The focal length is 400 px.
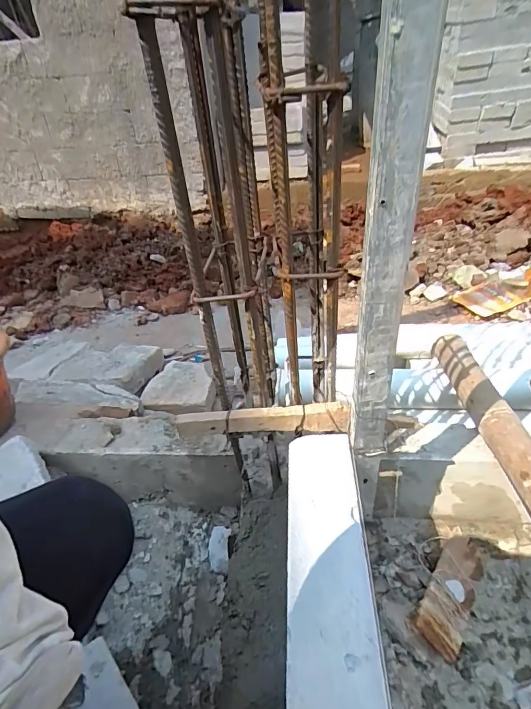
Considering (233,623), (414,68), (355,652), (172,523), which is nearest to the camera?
(414,68)

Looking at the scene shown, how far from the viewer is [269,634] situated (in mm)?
452

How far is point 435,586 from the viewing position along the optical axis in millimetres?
647

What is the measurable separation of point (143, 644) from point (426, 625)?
46.8cm

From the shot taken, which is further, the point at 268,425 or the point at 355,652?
the point at 268,425

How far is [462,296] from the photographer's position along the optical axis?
1.66 m

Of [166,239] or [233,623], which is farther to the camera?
[166,239]

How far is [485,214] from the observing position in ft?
6.59

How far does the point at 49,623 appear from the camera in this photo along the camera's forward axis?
26.7cm

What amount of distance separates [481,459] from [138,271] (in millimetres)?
1816

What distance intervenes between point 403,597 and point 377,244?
23.64 inches

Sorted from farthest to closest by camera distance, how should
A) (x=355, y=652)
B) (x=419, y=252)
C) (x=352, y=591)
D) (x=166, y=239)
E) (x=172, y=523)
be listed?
(x=166, y=239), (x=419, y=252), (x=172, y=523), (x=352, y=591), (x=355, y=652)

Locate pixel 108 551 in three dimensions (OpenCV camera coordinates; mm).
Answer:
(-148, 186, 381)

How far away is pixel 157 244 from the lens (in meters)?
2.15

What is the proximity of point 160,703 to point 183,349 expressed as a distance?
1.10 meters

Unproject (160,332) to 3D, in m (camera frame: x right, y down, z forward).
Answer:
(-0.444, -0.094, 1.705)

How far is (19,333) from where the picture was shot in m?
1.82

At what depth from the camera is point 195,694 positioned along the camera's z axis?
56.5cm

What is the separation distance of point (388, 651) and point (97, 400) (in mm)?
834

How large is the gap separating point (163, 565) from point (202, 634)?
0.17 metres

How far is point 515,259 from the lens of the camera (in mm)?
1815

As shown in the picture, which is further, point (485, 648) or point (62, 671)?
point (485, 648)

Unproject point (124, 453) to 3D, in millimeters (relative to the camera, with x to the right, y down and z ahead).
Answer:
(-262, 185, 752)
